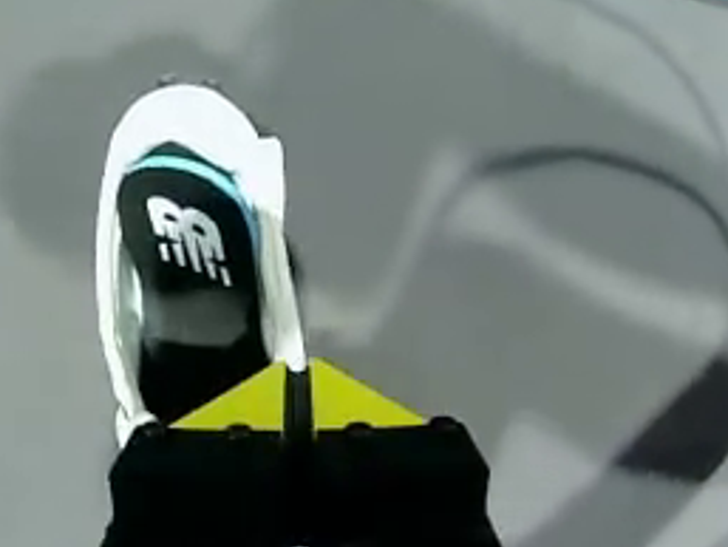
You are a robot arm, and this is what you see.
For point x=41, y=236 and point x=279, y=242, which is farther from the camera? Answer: Point x=41, y=236.
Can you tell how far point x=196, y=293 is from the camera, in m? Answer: 0.269 m.
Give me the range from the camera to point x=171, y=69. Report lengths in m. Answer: 0.308 m.
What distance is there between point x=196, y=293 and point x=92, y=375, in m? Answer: 0.103 m.
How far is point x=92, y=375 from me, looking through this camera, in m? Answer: 0.314 m.
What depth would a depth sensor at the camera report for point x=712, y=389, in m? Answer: 0.420 m.
